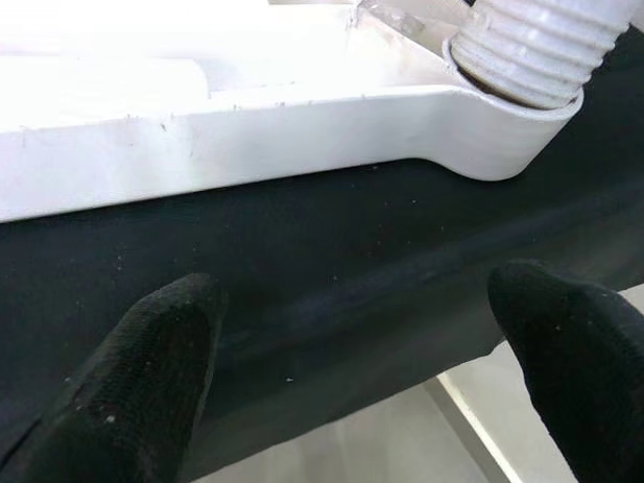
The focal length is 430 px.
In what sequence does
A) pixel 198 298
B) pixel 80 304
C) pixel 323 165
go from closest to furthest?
pixel 198 298 < pixel 80 304 < pixel 323 165

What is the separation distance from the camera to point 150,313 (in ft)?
0.247

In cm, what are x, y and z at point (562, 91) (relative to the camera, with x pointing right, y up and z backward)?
(9.1, 5.7, -15.8)

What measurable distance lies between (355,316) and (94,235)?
0.294ft

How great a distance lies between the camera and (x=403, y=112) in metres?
0.163

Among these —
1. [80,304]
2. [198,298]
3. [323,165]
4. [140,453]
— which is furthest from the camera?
[323,165]

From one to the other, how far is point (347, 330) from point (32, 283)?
97 millimetres

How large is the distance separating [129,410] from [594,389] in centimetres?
7.1

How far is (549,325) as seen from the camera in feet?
0.255

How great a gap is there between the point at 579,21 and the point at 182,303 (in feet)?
0.501

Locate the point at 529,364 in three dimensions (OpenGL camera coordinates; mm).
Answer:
(41, -24, -82)

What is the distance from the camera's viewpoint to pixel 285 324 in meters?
0.133

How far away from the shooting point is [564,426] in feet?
0.237

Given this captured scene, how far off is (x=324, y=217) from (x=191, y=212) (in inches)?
1.87

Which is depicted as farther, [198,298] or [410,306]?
[410,306]

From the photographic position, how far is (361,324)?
0.147 m

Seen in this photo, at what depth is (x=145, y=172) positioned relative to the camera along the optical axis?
0.469 ft

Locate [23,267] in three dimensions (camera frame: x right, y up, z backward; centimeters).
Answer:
(-9.0, -0.8, -12.8)

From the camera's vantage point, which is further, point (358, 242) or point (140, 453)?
point (358, 242)

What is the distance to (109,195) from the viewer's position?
145 millimetres

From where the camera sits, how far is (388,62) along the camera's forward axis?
0.645ft

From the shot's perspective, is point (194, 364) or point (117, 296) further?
point (117, 296)

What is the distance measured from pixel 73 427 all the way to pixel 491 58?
16.8cm
